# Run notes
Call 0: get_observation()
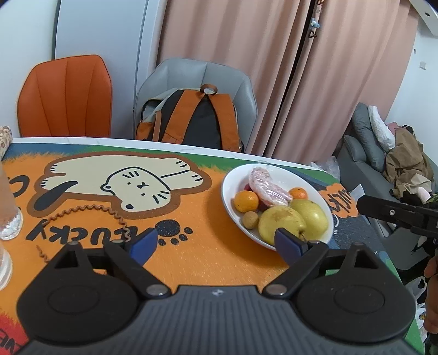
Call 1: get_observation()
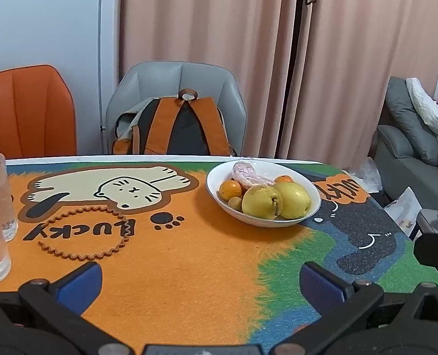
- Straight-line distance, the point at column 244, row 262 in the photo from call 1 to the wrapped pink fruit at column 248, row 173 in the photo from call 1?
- 18.3 centimetres.
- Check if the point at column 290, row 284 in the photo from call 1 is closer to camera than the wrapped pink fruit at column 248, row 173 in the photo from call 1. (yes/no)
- Yes.
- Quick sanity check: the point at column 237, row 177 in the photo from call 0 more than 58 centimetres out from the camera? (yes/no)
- No.
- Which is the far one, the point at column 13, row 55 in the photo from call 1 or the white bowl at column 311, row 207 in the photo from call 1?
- The point at column 13, row 55 in the photo from call 1.
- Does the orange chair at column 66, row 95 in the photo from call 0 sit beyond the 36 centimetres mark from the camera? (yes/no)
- Yes.
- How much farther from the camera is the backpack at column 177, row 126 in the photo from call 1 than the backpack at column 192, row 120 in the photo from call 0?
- 25.1 centimetres.
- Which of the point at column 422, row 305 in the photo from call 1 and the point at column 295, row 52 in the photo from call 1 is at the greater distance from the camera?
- The point at column 295, row 52 in the photo from call 1.
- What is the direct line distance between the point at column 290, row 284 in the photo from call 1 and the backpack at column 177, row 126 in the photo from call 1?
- 65.7 centimetres.
